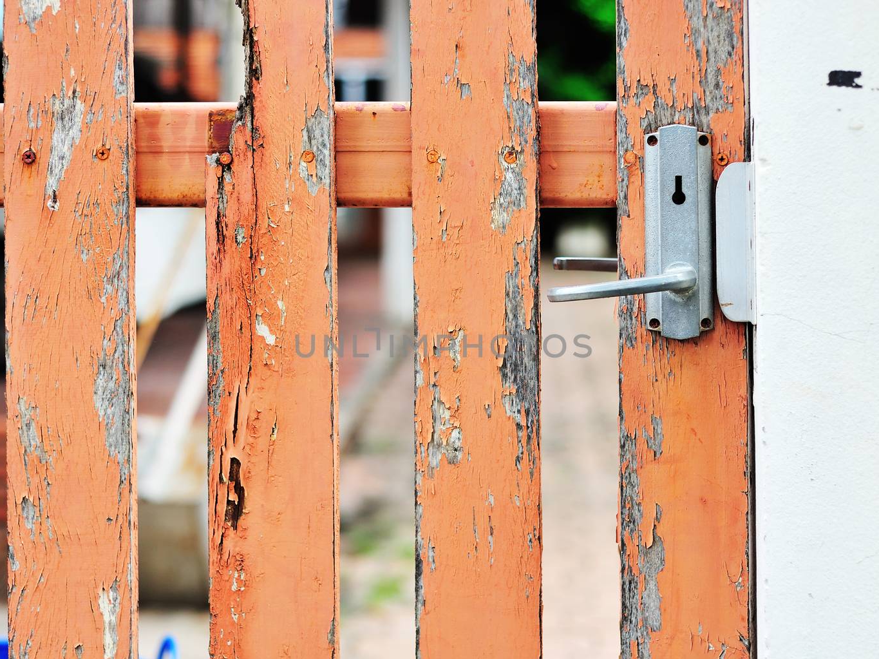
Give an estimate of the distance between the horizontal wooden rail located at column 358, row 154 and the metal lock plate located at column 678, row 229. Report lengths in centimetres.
27.0 centimeters

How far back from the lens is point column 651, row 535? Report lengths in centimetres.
It's roughly 109.5 centimeters from the lens.

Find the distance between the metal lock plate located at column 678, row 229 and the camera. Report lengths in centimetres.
107.6 centimeters from the camera.

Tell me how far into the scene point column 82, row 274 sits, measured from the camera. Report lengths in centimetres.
About 110.7 centimeters.

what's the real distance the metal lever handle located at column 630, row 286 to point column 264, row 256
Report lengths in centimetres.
It's about 30.2 centimeters.

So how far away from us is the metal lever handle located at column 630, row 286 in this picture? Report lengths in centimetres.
Its depth is about 104.5 centimeters.

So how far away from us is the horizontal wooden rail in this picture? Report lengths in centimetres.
I'd say 110.4 centimeters.

